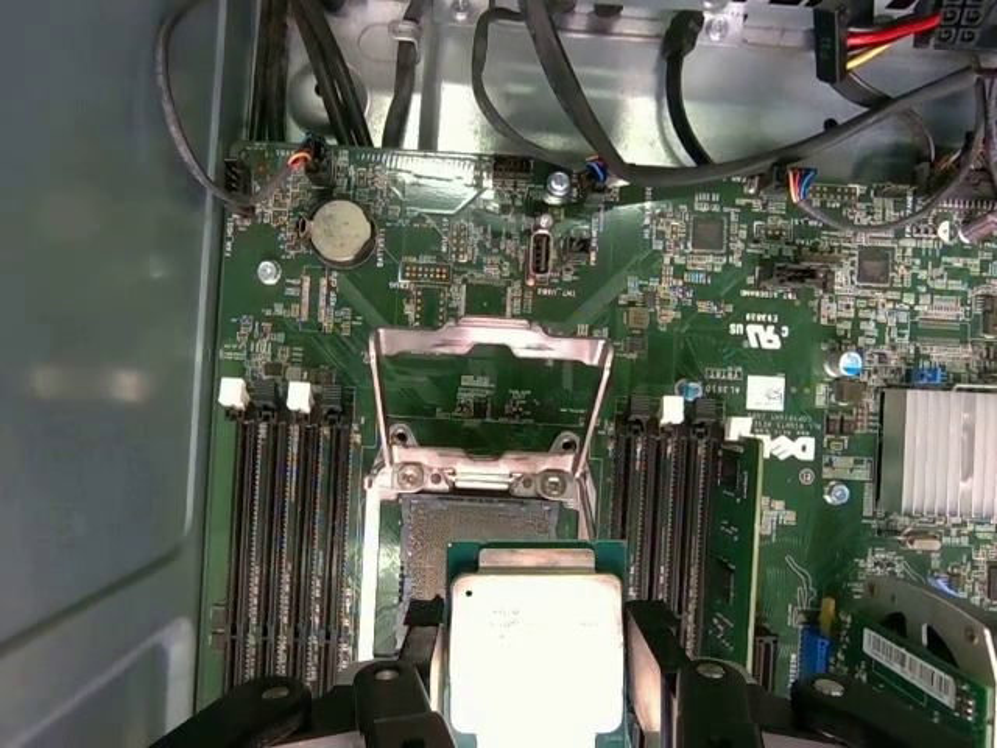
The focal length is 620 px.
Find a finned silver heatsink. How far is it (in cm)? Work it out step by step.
Pixel: (940, 435)
Edges: (937, 517), (943, 391)
Apparent span = √((943 − 937)² + (517 − 391)²) = 126 px
Physical span ≈ 4.1 cm
Depth = focal length × physical span ÷ apparent span = 620 × 4.1 ÷ 126 = 20.2 cm
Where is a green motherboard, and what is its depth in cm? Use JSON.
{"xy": [732, 304], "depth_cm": 20.8}
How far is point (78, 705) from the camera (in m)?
0.148
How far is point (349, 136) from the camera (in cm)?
21.5
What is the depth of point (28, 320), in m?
0.122
